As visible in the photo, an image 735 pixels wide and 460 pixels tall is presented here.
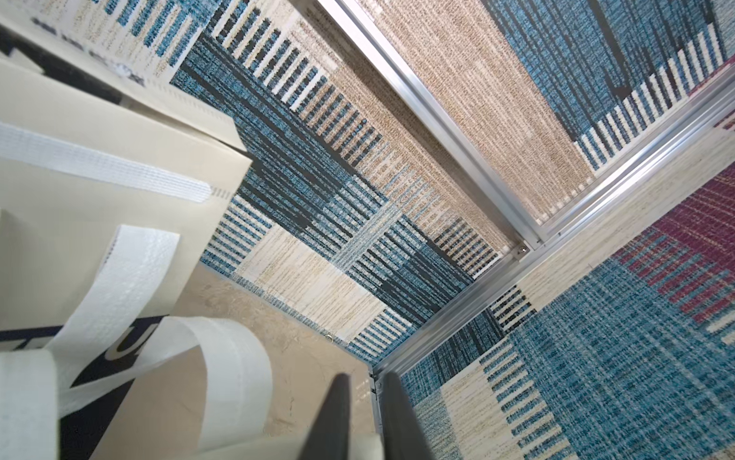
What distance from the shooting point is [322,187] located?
48.4 cm

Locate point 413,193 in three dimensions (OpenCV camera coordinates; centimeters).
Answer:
(7.3, -5.5, 50.5)

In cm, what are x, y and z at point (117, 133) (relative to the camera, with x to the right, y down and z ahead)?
(-8.7, -3.1, 10.9)

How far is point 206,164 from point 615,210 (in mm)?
585

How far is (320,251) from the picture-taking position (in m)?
0.54

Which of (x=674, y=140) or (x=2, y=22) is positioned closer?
(x=2, y=22)

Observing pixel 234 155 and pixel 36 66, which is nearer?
pixel 36 66

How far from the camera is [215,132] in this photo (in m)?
0.14

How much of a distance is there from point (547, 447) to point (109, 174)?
0.51 metres

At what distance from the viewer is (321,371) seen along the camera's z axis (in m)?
0.53

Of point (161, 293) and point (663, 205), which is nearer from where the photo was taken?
point (161, 293)

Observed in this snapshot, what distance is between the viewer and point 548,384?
44.7cm

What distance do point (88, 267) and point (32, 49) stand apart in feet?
0.23

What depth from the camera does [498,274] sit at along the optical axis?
56.4 centimetres

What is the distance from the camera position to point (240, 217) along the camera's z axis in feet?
1.61

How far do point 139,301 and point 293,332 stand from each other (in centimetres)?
41.9

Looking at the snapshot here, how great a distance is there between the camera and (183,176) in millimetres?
132
